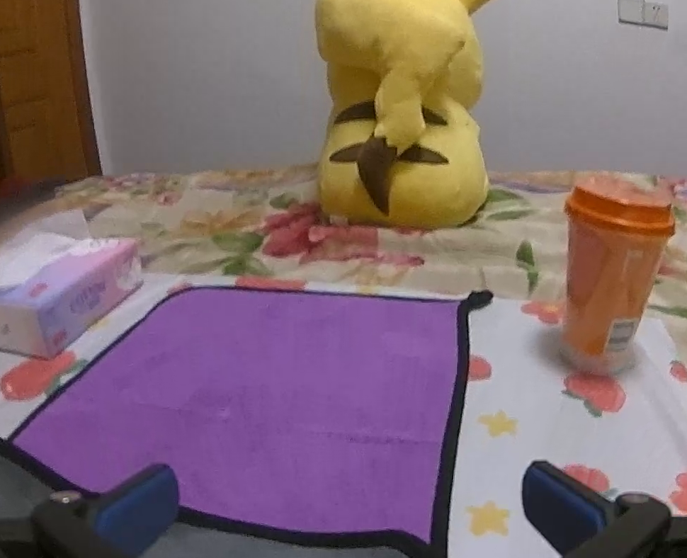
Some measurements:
Depth to point [414, 154], please.
=> 654 mm
I'm wondering how far point [220, 93] is from point [490, 376].
=> 1637 mm
Please estimate how far point [372, 241] lies from point [553, 86].
=> 1161 mm
Depth difference? point [169, 19] vs. point [490, 376].
=> 1284 mm
Where along the depth axis is point [372, 241], counting from the camera?
=> 661 mm
